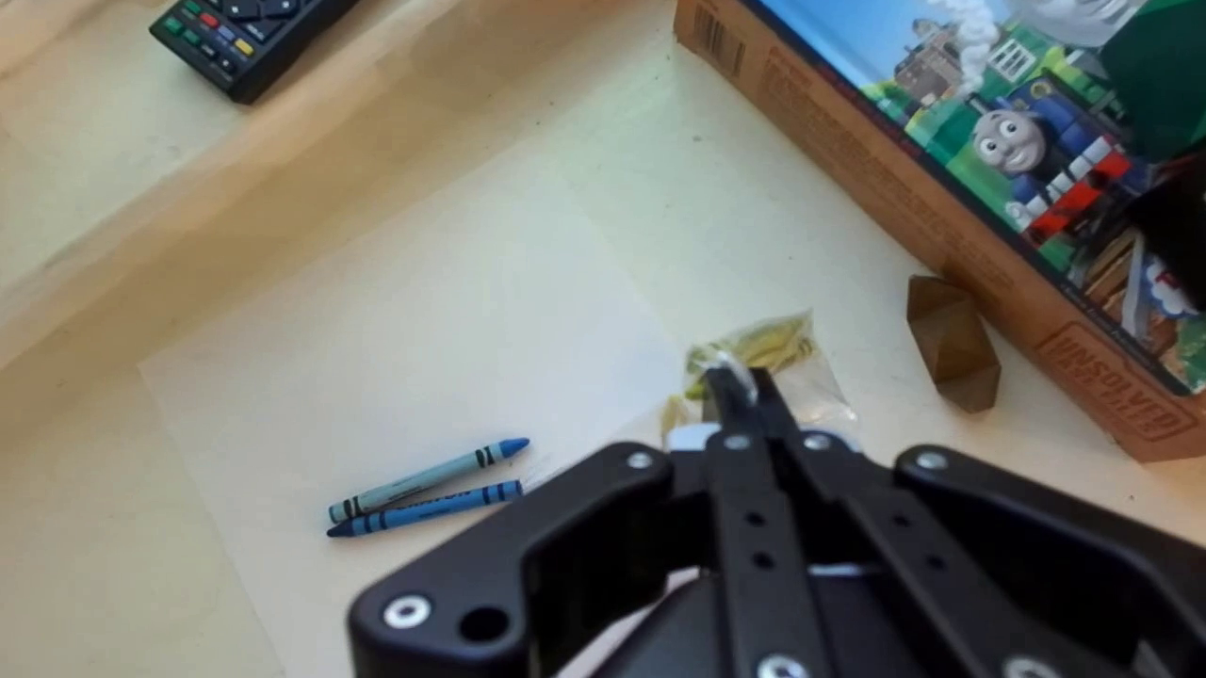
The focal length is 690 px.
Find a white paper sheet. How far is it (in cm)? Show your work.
Position in the image: (466, 335)
Edge pixels: (220, 533), (636, 292)
Size in the image = sqrt((636 - 220)**2 + (533 - 292)**2) = 481 px
Physical size ~ 21.6 cm
Distance from the camera = focal length * physical size / size in the image = 690 * 21.6 / 481 = 31.0 cm
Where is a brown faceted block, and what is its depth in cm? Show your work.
Position in the image: (944, 318)
Edge pixels: (924, 276), (982, 410)
Size in the image = sqrt((982 - 924)**2 + (410 - 276)**2) = 146 px
Physical size ~ 6.2 cm
Distance from the camera = focal length * physical size / size in the image = 690 * 6.2 / 146 = 29.3 cm
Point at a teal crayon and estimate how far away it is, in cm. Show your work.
Position in the image: (487, 455)
Edge pixels: (329, 516), (528, 441)
Size in the image = sqrt((528 - 329)**2 + (516 - 441)**2) = 213 px
Physical size ~ 9.1 cm
Distance from the camera = focal length * physical size / size in the image = 690 * 9.1 / 213 = 29.5 cm
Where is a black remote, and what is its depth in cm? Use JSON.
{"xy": [240, 39], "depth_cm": 26.2}
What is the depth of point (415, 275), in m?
0.333
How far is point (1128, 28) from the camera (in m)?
0.265
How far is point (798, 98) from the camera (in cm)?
31.2
